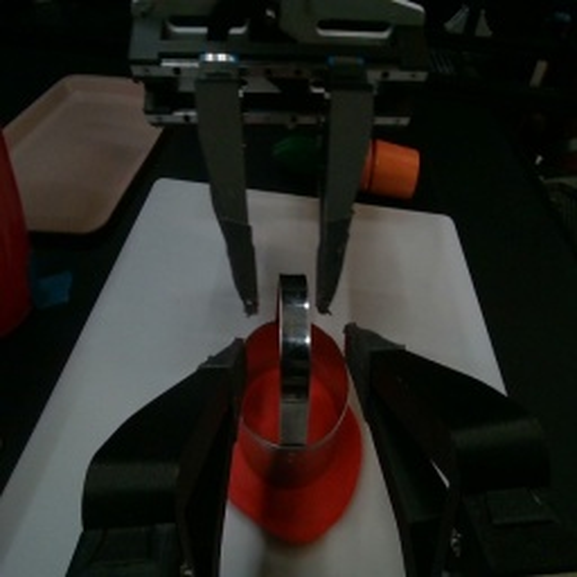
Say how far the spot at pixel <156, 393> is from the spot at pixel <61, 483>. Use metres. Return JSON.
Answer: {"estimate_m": 0.057}
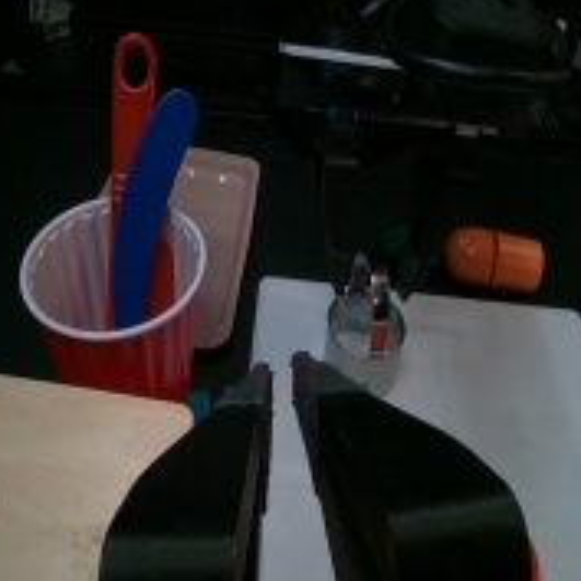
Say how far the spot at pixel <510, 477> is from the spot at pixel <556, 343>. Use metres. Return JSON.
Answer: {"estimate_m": 0.123}
